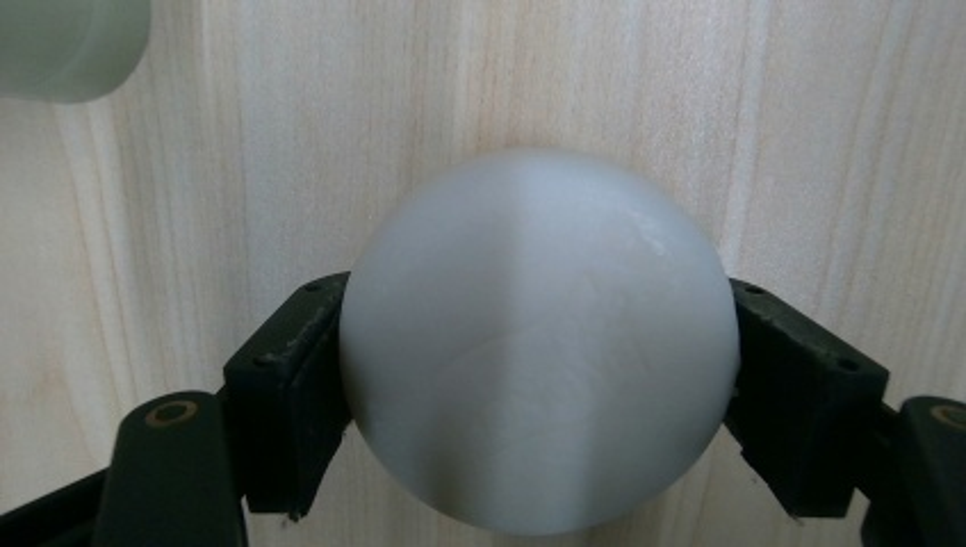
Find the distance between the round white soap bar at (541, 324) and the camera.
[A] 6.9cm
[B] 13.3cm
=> A
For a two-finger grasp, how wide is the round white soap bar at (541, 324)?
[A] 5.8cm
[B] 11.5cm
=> A
